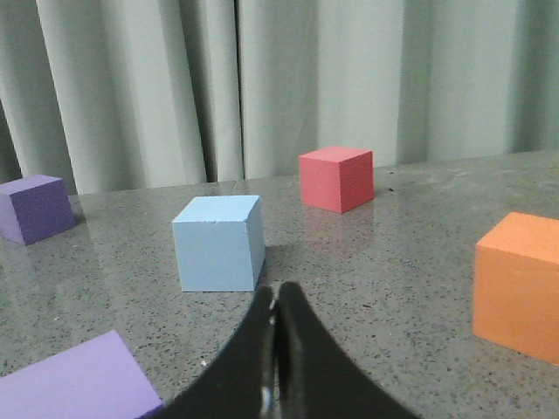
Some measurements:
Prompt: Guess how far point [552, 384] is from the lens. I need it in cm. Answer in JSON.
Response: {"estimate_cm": 22.3}

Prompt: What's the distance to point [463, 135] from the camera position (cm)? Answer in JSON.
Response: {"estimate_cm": 64.6}

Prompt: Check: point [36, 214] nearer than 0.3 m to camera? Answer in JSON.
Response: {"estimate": false}

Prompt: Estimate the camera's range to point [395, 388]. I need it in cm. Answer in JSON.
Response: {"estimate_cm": 23.1}

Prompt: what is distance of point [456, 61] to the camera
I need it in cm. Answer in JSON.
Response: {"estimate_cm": 61.4}

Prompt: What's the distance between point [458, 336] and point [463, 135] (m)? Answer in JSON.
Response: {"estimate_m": 0.452}

